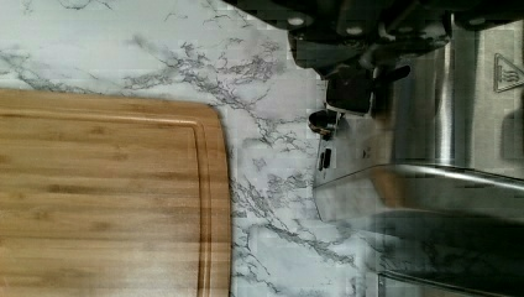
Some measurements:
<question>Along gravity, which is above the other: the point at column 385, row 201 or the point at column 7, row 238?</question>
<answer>point at column 385, row 201</answer>
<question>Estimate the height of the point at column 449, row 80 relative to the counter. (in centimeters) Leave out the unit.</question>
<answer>18.1</answer>
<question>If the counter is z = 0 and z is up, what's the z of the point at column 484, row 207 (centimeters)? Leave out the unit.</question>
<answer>17.5</answer>
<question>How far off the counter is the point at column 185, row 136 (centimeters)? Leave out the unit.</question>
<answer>1.9</answer>
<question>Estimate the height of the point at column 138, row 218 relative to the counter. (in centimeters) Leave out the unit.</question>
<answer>1.9</answer>
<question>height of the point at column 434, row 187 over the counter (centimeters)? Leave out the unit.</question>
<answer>17.5</answer>
